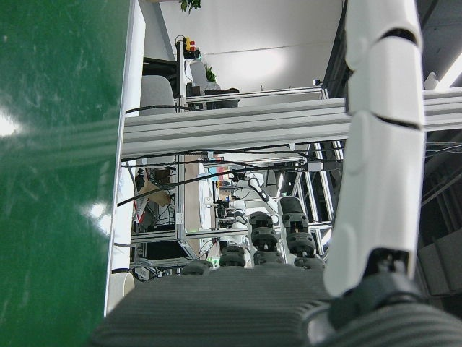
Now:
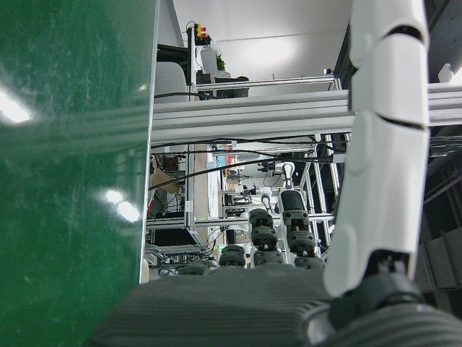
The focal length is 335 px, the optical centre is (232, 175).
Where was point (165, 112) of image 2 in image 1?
[142, 125]
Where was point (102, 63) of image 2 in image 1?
[60, 80]
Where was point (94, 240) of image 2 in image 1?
[50, 255]
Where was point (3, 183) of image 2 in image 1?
out of view
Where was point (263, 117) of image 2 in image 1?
[238, 129]
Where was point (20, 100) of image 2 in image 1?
out of view
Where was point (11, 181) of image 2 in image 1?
out of view
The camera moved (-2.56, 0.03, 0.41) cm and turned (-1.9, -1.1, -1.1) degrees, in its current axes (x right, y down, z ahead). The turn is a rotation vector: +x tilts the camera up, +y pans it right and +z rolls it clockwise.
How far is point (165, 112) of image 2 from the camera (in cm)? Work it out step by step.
In image 1: (142, 125)
Lens distortion: small
Without the rotation = (142, 125) rotated by (1.9, 1.1, 1.1) degrees = (149, 112)
Shift in x = 149 - 165 = -16 px
Pixels from centre = 149 - 232 = -83 px
Depth = (focal length * move right - pixels from centre * move ahead) / shift = (335 * (-2.56) - (-83) * 0.41) / (-16) = (-857.6 - (-34.03)) / (-16) = -823.57 / (-16) = 51.5 cm
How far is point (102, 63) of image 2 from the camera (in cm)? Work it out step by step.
In image 1: (60, 80)
Lens distortion: small
Without the rotation = (60, 80) rotated by (1.9, 1.1, 1.1) degrees = (68, 66)
Shift in x = 68 - 102 = -34 px
Pixels from centre = 68 - 232 = -164 px
Depth = (focal length * move right - pixels from centre * move ahead) / shift = (335 * (-2.56) - (-164) * 0.41) / (-34) = (-857.6 - (-67.24)) / (-34) = -790.36 / (-34) = 23.2 cm
